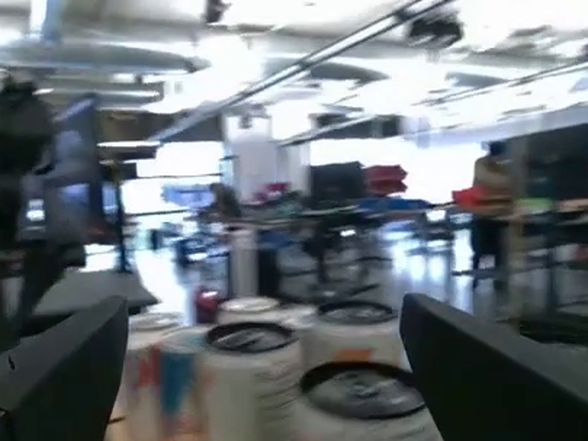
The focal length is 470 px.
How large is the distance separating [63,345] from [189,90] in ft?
16.789

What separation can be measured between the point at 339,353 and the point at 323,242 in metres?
4.168

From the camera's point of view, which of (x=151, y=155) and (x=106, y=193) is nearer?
(x=106, y=193)

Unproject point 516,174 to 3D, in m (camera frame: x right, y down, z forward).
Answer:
(1.230, -0.255, 2.840)

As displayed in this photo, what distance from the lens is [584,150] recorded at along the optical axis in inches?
105.54

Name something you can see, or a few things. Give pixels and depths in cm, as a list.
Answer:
- cans [259, 366]: 23.9 cm

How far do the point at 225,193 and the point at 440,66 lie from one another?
243.4cm

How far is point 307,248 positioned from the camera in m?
4.496

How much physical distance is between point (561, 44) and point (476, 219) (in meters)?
2.175

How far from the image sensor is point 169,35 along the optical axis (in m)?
4.257

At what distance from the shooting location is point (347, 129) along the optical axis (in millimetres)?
4966

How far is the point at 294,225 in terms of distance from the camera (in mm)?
4375

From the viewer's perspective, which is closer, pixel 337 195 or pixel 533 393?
pixel 533 393

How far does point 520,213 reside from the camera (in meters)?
2.908

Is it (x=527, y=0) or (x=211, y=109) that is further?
(x=211, y=109)

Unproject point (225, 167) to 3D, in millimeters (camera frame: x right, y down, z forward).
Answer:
(-722, -552, 4875)

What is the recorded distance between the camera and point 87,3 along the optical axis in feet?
12.060

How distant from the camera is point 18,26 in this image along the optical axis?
373.9cm
